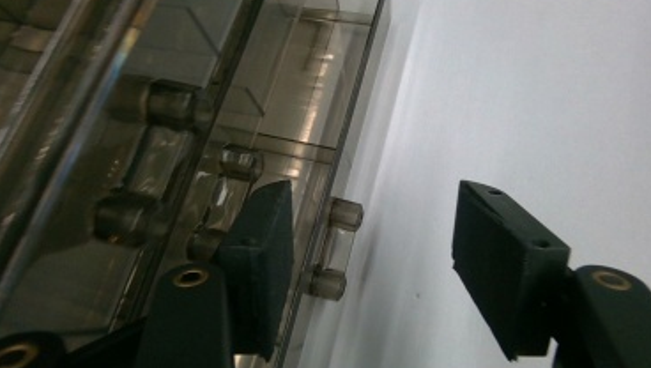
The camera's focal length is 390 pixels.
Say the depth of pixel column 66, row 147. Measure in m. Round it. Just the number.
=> 0.06
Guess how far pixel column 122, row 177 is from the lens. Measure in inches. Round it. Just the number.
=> 3
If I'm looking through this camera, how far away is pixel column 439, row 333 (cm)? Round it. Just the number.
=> 14
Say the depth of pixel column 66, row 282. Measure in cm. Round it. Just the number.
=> 7
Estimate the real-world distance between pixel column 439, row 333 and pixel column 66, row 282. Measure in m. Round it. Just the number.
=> 0.12
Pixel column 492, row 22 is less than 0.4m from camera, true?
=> yes
